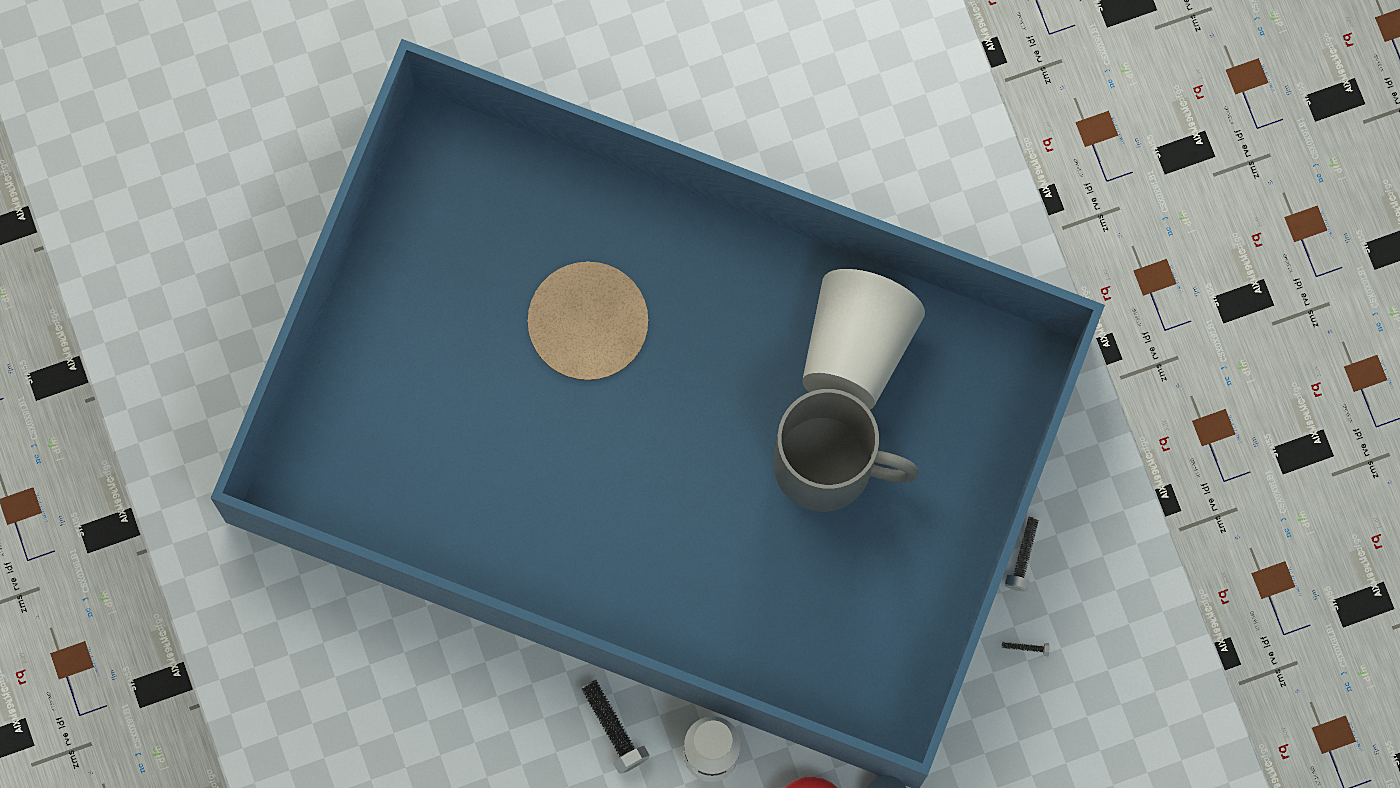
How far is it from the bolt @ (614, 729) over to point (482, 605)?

0.16 m

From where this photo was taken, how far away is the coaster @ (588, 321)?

3.40 m

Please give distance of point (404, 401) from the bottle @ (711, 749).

0.40 m

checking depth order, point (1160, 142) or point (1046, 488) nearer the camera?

point (1046, 488)

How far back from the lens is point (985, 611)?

3.24 m

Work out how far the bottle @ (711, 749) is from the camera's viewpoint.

3.23 m

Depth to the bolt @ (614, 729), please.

3.32 m

